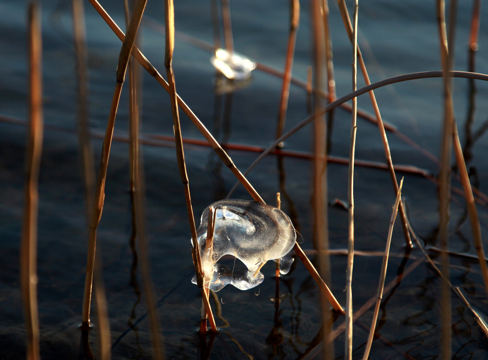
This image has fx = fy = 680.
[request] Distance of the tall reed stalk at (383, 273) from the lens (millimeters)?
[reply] 563 mm
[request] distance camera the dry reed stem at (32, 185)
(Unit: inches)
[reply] 16.7 in
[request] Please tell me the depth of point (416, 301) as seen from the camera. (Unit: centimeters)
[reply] 71.6 cm
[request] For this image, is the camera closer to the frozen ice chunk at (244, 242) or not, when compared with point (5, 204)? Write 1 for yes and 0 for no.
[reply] 1
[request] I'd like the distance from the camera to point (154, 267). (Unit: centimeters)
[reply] 76.1 cm
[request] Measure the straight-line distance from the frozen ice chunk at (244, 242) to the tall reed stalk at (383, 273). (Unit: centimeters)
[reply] 12.0 cm
